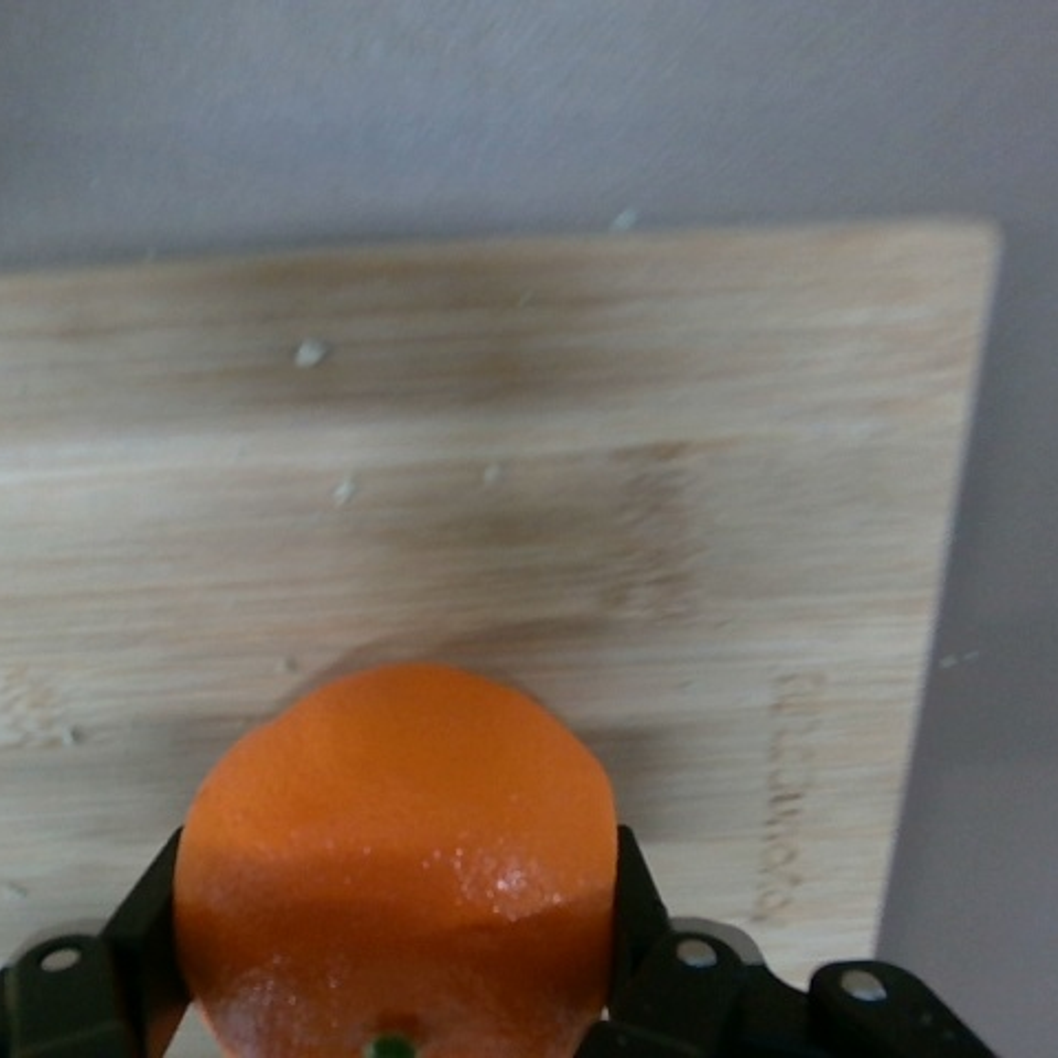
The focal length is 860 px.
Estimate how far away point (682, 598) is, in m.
0.162
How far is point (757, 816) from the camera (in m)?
0.184
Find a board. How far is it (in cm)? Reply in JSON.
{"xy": [69, 519], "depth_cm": 15.3}
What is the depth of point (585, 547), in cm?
15.8
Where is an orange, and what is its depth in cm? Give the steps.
Location: (397, 858)
Opposite edges: (177, 860), (613, 860)
Size in pixels = 613 - 177 = 436 px
Physical size: about 6.7 cm
Depth = focal length * physical size / size in pixels = 860 * 6.7 / 436 = 13.2 cm
